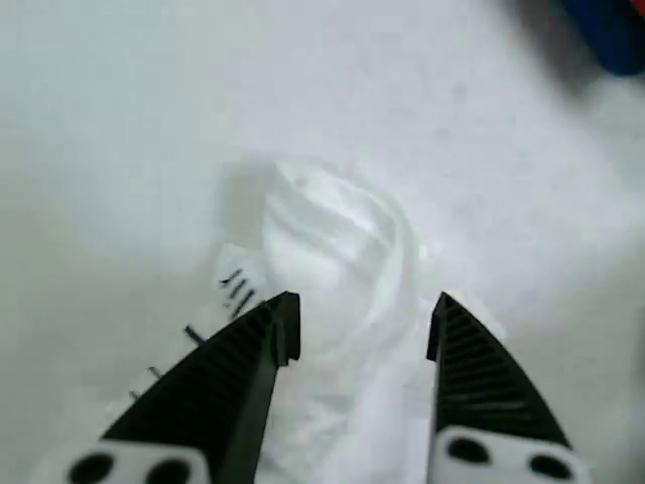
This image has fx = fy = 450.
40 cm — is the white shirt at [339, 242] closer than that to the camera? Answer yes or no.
Yes.
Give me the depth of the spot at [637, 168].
0.200 m.
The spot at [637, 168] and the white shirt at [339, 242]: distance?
0.135 m.
